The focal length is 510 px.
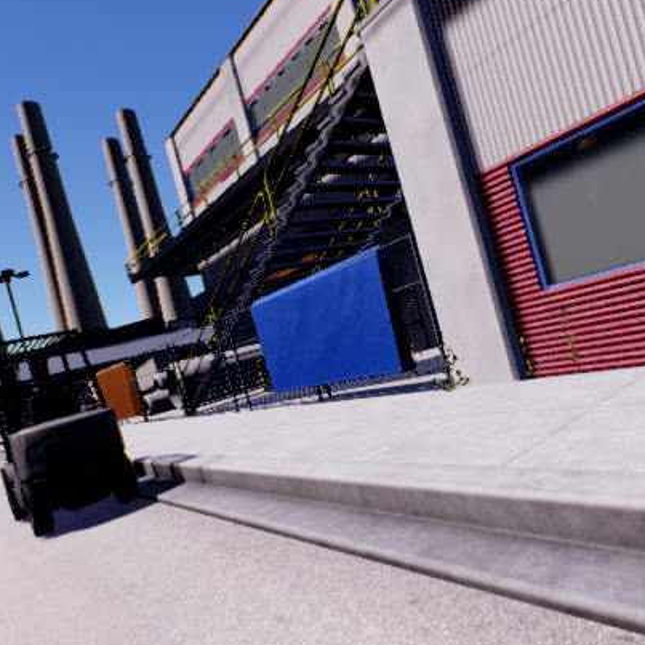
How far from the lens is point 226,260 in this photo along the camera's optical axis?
28.7 metres

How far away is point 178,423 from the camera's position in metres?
12.8

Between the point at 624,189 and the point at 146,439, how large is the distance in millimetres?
9702

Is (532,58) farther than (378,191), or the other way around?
(378,191)

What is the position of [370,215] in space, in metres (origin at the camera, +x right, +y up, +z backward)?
(1.08, 2.34, -11.21)

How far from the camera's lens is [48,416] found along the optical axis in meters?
6.45

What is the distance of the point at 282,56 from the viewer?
21.5m

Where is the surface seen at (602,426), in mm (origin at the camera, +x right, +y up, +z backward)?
(1788, -663, -3137)

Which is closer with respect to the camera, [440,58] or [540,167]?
[540,167]

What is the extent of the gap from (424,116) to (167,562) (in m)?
5.58

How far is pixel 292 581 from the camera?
9.34 ft

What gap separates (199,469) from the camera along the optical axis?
5779mm

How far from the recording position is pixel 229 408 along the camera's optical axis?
14852mm

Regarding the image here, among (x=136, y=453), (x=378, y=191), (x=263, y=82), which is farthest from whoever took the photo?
(x=263, y=82)

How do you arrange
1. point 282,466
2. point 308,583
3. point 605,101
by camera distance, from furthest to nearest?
point 605,101, point 282,466, point 308,583

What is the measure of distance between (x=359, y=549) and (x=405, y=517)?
15.0 inches

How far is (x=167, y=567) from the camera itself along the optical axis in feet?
12.0

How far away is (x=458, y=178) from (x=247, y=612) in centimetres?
517

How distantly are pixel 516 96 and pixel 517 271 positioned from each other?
193 cm

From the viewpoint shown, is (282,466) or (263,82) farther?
(263,82)

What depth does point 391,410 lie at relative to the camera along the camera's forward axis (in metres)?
5.98

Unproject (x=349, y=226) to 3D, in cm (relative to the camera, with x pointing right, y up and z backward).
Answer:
(101, 337, -1811)

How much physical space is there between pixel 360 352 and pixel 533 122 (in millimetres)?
4184
